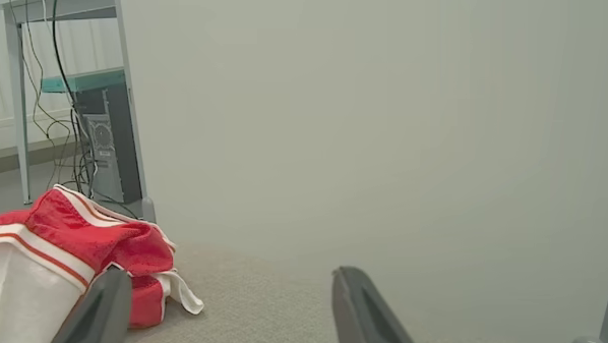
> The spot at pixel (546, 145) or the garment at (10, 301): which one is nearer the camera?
The garment at (10, 301).
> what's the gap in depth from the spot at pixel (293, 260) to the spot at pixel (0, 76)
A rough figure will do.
1189 mm.
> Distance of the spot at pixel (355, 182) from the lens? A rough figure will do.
748 mm.
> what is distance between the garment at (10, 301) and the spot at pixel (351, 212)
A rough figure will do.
531 mm.
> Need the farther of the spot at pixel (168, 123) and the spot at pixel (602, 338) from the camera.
The spot at pixel (168, 123).
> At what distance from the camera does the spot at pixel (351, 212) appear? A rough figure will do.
766 mm.
